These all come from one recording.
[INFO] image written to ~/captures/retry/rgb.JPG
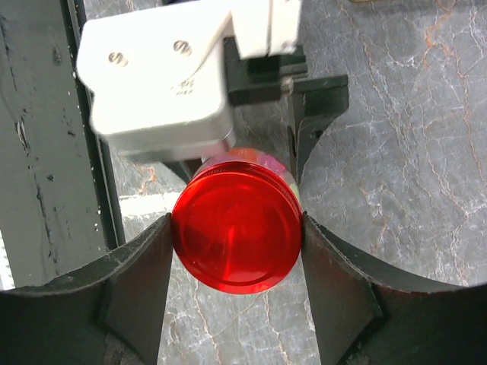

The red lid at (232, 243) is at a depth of 5.6 inches.
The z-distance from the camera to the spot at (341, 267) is 3.4 inches.
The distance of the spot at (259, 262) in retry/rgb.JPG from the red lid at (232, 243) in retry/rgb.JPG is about 0.6 inches.
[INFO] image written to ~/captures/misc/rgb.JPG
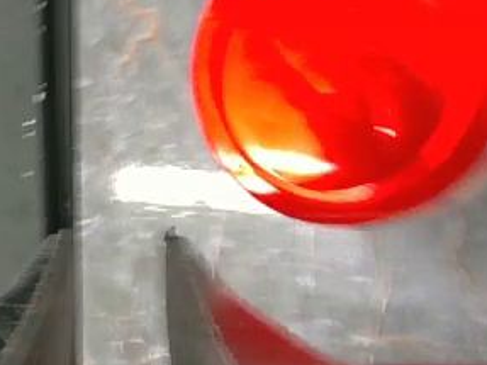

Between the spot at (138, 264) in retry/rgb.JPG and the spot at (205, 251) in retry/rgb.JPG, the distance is 2.1 inches.
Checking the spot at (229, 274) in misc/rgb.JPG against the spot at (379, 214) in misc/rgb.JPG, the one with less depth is the spot at (379, 214) in misc/rgb.JPG.
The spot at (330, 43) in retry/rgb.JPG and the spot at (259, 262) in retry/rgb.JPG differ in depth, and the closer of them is the spot at (259, 262) in retry/rgb.JPG.
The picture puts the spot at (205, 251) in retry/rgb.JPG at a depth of 5.7 inches.
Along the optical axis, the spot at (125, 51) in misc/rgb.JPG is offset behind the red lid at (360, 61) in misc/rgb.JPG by 6.5 inches.
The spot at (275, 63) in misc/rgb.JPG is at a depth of 5.4 inches.
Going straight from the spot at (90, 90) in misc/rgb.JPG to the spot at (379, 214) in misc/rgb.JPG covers 7.9 inches.
